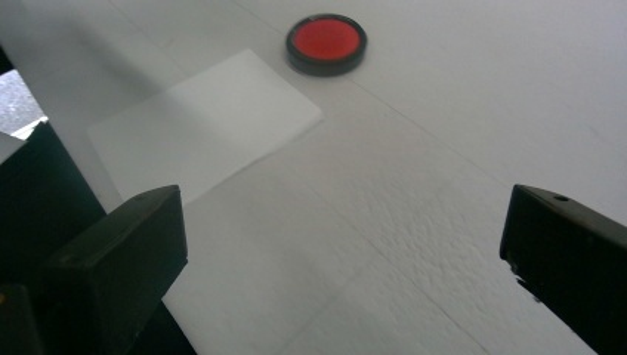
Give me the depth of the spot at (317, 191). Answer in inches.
Around 8.2 inches
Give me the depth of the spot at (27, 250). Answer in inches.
Around 7.7 inches
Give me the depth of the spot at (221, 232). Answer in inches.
Around 7.7 inches
